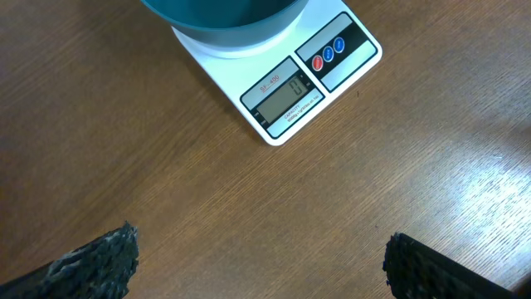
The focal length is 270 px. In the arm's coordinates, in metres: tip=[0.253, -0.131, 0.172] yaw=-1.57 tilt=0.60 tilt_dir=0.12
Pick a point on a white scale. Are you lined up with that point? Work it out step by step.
White scale: at (280, 77)
Spot straight below the gripper: (278, 208)
Offset right in the image ~ 0.002 m
Offset up in the image ~ 0.130 m
Image right, in the arm's axes = (cos(yaw), sin(yaw)) = (cos(-1.57), sin(-1.57)) = (0.001, -1.000)
Image up, in the arm's axes = (-sin(yaw), cos(yaw)) = (1.000, 0.001)
Move = offset right * image right + offset up * image up = 0.002 * (0.001, -1.000) + 0.130 * (1.000, 0.001) = (0.130, -0.002) m
Goal = tip + move = (0.253, -0.131) + (0.130, -0.002) = (0.383, -0.133) m
Length of the move = sqrt(0.130**2 + (-0.002)**2) = 0.130 m
Lined up (within 0.02 m)? 0.130 >= 0.02, so no
